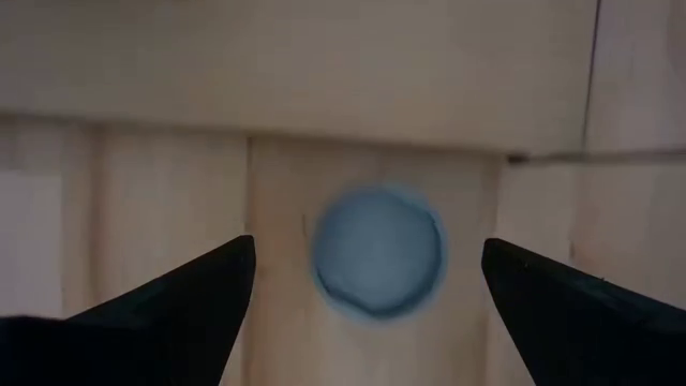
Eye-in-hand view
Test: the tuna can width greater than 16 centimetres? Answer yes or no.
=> no
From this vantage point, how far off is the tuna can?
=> 17.0 centimetres
